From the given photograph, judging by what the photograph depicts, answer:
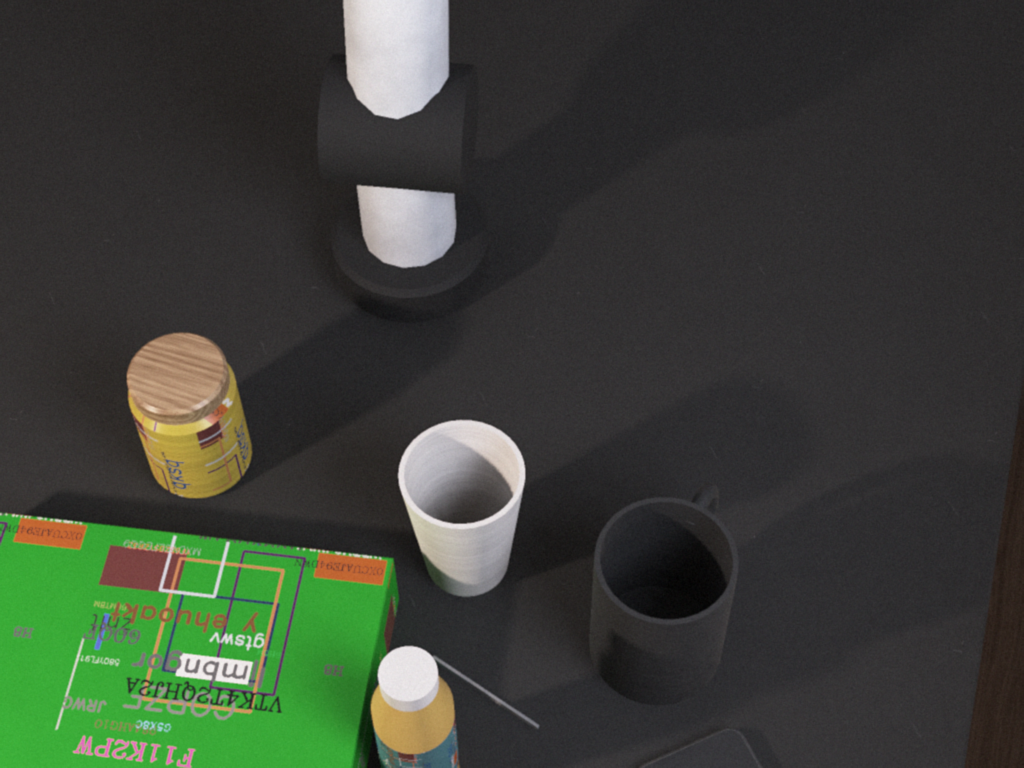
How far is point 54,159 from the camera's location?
1.262m

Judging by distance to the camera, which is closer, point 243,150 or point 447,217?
point 447,217

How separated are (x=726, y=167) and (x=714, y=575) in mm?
354

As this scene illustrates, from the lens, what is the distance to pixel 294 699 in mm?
975

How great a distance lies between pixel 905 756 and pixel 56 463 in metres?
0.545

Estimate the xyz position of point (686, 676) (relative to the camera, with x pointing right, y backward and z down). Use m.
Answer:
(0.098, -1.001, 0.164)

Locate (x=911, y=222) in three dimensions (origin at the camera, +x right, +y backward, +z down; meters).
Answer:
(0.273, -1.223, -0.111)

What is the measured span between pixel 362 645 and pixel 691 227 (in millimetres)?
398

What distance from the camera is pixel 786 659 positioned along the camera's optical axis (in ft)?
3.419

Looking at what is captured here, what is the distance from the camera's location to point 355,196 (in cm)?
119.5

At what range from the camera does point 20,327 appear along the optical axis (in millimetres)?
1181

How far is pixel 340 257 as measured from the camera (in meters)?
1.168

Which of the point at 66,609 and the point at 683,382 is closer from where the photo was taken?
the point at 66,609

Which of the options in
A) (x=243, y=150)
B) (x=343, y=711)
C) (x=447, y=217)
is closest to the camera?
(x=343, y=711)

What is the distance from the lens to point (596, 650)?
1.021 m

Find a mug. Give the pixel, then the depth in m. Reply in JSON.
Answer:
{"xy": [662, 581], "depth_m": 1.059}

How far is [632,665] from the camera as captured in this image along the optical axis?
992 mm

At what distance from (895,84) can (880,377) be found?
0.850 feet
